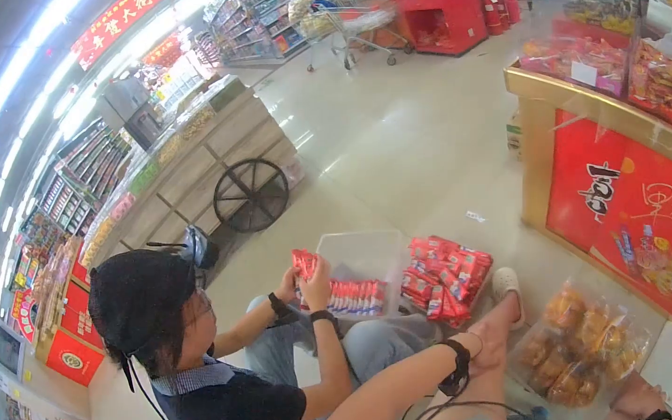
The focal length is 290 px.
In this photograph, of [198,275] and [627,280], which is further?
[198,275]

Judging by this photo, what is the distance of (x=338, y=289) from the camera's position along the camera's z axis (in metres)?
0.978

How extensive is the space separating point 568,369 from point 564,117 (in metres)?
0.641

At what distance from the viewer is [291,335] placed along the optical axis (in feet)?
2.829

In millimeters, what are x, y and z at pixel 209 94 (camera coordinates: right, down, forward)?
(-773, -671, 1497)

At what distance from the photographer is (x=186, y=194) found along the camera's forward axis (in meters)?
1.488

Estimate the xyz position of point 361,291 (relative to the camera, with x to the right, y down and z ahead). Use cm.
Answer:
(8.0, 27.1, 93.6)

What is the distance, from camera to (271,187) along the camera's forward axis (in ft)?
5.768

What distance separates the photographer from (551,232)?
2.958 ft

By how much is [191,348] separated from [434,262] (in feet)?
2.781

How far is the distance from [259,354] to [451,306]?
0.624 metres

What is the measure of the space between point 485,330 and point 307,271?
1.514 feet

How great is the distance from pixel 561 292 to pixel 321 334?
0.575 metres

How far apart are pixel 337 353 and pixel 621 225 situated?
904 mm

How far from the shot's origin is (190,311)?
37.8cm

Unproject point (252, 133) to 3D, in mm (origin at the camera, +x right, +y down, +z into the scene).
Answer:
(-483, -429, 1551)

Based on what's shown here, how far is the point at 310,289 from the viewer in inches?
27.75

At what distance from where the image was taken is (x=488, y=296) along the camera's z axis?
3.090ft

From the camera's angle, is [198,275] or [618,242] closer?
[618,242]

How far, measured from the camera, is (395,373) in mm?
372
